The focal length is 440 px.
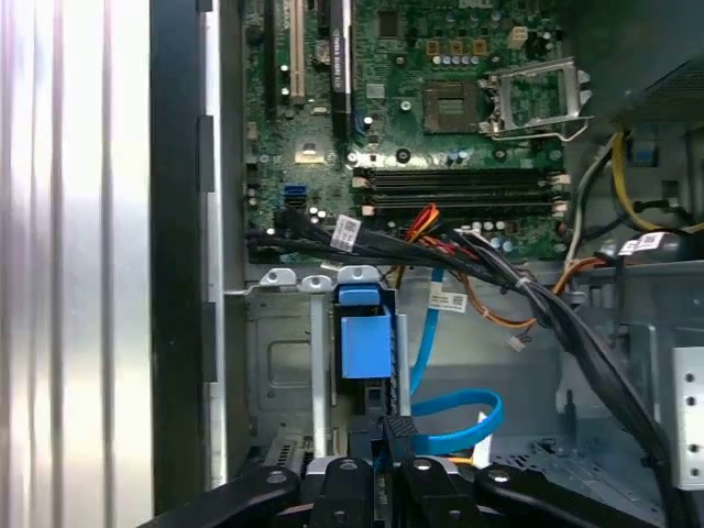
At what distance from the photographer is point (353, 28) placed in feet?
0.876

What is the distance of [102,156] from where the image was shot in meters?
0.345

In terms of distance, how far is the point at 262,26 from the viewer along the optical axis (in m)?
0.332

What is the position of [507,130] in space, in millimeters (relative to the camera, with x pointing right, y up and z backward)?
(119, 104, -327)

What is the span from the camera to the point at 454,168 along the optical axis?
13.12 inches

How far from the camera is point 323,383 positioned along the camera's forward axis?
189mm

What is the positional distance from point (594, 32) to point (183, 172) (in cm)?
30.3

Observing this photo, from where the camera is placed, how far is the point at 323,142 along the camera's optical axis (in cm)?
33.2

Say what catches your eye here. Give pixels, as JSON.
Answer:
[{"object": "blue cable", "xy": [448, 443]}]

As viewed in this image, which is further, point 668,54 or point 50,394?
point 50,394

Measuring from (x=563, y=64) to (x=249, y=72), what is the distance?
23.5 centimetres

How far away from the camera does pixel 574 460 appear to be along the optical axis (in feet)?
1.041

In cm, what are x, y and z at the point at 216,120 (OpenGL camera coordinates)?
(-5.5, 6.1, -17.9)

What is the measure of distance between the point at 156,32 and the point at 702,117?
0.353 meters

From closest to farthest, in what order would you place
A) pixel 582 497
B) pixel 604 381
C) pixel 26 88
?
pixel 582 497
pixel 604 381
pixel 26 88

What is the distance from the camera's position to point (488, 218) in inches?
12.86

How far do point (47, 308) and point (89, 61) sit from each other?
0.660ft

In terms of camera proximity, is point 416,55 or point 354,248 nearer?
point 354,248
